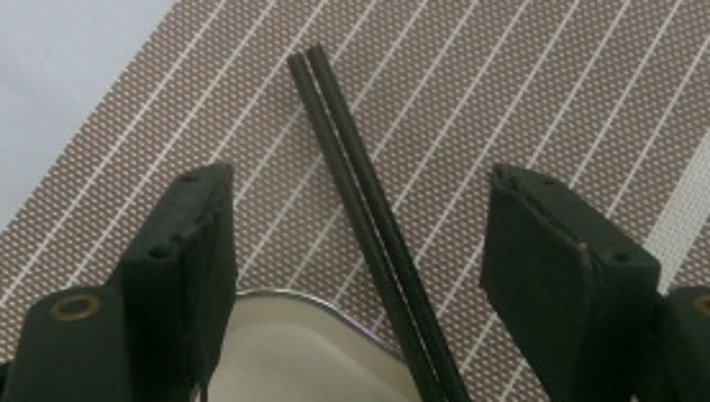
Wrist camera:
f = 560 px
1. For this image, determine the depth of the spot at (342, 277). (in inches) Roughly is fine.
6 in.
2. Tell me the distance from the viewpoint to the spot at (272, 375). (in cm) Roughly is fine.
15 cm.
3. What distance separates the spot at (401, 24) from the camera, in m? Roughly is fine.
0.17 m.
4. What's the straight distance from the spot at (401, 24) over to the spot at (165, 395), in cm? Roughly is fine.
13 cm.
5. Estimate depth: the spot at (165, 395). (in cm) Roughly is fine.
7 cm.
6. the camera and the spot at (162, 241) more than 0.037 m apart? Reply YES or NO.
YES.
